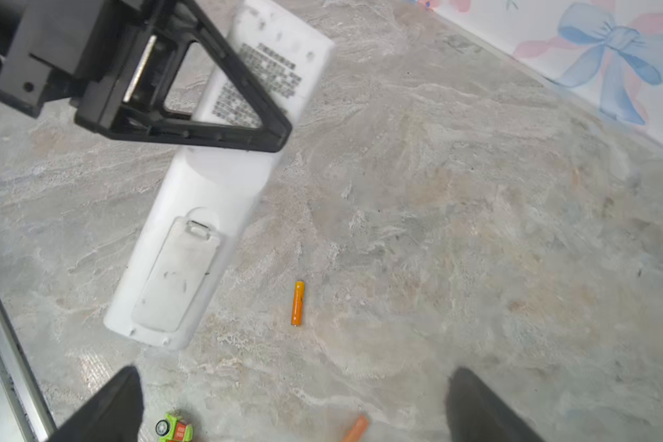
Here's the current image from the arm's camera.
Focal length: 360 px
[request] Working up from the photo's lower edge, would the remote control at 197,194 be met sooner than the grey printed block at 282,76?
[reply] Yes.
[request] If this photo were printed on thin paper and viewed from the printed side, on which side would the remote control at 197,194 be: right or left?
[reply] Left.
